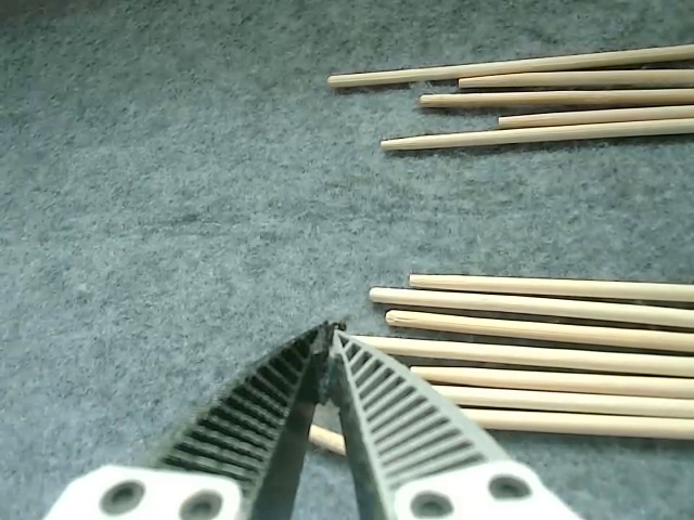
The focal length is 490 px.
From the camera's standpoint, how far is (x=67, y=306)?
22.3 centimetres

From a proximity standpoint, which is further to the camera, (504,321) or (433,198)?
(433,198)

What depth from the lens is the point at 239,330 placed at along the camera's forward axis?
0.642 ft

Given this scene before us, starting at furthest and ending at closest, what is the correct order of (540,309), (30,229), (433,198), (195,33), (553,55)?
1. (195,33)
2. (30,229)
3. (553,55)
4. (433,198)
5. (540,309)

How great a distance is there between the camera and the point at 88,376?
20.3 cm

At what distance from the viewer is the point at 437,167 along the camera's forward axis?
0.683 ft

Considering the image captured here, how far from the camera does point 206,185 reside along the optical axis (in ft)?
0.775

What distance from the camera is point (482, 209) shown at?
0.637 feet

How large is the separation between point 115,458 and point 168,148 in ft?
0.493

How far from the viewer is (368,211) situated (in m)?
0.206

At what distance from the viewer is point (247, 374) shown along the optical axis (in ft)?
0.354

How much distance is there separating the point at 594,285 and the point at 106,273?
0.203 m

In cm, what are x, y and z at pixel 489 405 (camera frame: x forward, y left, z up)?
(15.8, -4.6, -4.7)

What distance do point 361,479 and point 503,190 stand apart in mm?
138

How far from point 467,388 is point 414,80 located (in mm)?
145

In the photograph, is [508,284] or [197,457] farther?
[508,284]

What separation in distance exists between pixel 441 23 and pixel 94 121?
0.199 m

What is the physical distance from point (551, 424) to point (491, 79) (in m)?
0.147

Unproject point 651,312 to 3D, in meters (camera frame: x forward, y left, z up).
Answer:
(0.157, -0.097, -0.017)

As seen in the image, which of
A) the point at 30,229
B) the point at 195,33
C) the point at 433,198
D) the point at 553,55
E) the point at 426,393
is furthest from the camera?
the point at 195,33

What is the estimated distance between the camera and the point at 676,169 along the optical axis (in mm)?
182

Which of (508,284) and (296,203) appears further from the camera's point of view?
(296,203)

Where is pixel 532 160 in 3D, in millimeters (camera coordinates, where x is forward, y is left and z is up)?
(199, -75, 40)
